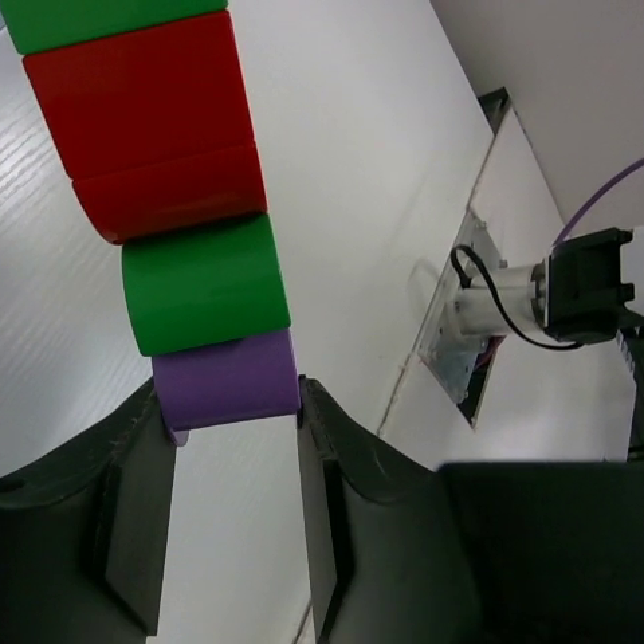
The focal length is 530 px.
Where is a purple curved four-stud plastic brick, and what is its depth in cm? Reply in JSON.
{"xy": [236, 381], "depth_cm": 11.6}
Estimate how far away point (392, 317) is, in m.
0.468
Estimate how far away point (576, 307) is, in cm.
43.4
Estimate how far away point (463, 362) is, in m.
0.537
